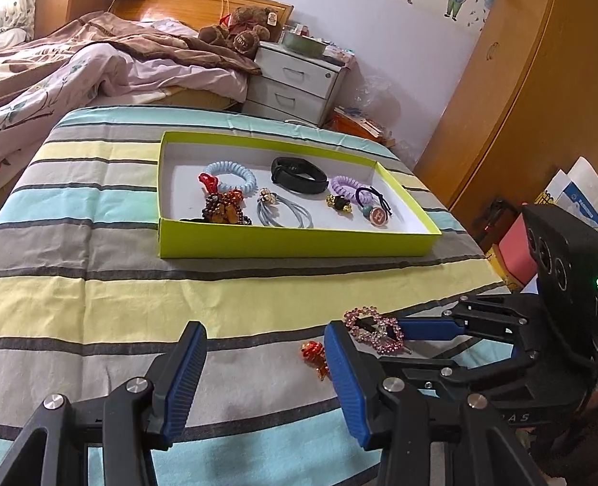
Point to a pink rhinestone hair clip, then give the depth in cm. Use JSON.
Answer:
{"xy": [373, 327], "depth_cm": 21.1}

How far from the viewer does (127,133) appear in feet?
0.989

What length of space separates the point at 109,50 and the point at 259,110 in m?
0.870

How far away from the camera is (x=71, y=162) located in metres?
0.224

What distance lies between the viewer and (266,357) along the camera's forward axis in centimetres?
16.7

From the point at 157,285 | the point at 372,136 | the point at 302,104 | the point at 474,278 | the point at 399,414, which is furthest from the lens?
the point at 372,136

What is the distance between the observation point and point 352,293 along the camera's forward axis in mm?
235

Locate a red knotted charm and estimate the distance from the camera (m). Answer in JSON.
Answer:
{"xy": [314, 352], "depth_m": 0.172}

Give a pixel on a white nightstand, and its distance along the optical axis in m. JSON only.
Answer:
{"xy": [295, 78], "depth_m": 1.206}

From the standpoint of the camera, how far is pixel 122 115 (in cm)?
32.6

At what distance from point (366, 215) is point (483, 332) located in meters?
0.181

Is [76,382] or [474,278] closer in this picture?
[76,382]

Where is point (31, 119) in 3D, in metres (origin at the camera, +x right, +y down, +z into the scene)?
(-0.517, -0.254, 0.360)

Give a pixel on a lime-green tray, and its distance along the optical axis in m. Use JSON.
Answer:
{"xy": [295, 246], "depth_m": 0.227}

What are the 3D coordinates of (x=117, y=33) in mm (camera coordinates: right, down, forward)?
(-1010, -1252, 1149)

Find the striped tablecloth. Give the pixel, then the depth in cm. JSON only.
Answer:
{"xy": [103, 300], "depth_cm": 14.7}

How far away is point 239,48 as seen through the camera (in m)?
1.143

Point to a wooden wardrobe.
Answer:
(535, 83)

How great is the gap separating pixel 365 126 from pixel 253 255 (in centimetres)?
150.6

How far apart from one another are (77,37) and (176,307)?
204.3 cm

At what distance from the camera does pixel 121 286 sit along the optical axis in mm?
159

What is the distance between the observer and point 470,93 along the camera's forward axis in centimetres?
113.2

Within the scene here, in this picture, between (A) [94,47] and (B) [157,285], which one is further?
(A) [94,47]
